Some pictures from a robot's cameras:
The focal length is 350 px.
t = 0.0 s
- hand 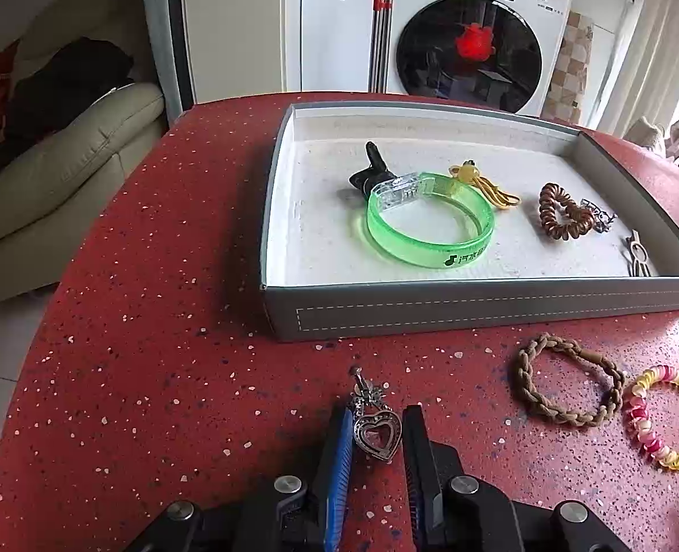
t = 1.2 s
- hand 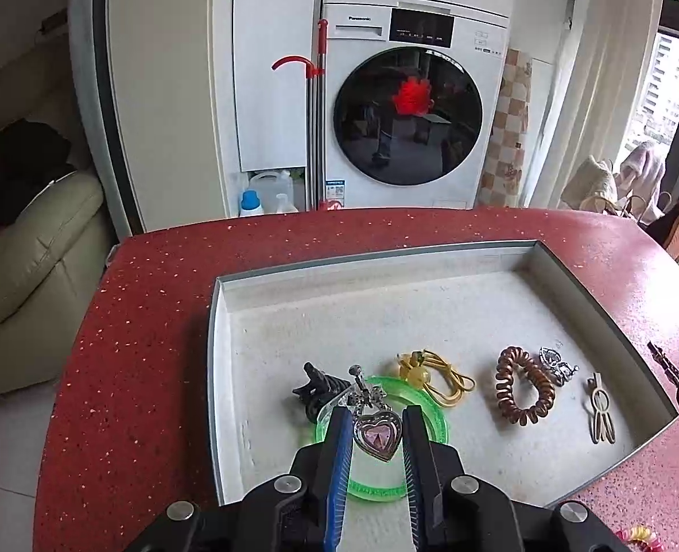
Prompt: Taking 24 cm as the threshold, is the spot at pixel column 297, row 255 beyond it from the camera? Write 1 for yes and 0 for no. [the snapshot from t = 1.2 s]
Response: 1

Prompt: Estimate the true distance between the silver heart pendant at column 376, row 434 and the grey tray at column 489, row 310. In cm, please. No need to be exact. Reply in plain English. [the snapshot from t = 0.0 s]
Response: Straight-line distance, the silver heart pendant at column 376, row 434 to the grey tray at column 489, row 310: 7 cm.

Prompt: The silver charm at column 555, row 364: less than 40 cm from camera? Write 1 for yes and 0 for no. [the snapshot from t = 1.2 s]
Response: 1

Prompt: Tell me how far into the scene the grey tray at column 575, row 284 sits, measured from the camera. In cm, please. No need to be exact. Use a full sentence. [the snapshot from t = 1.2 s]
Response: Measured from the camera, the grey tray at column 575, row 284 is 26 cm away.

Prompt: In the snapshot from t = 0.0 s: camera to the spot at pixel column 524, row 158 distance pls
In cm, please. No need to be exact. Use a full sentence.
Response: The distance between the lens and the spot at pixel column 524, row 158 is 29 cm.

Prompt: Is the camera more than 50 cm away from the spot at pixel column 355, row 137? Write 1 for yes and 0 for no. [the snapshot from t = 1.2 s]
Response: 1

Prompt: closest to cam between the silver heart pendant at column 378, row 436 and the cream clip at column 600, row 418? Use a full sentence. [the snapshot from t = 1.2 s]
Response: Of the silver heart pendant at column 378, row 436 and the cream clip at column 600, row 418, the one in front from the camera's view is the silver heart pendant.

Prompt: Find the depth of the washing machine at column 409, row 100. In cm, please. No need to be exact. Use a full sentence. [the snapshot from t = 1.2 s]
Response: The washing machine at column 409, row 100 has a depth from the camera of 103 cm.

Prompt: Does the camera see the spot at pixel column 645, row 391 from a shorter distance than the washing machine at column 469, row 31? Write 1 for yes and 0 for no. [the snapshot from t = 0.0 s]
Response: 1

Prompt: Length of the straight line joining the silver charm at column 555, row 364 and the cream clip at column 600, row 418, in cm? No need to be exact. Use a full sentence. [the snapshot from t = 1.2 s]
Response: As the crow flies, the silver charm at column 555, row 364 to the cream clip at column 600, row 418 is 5 cm.

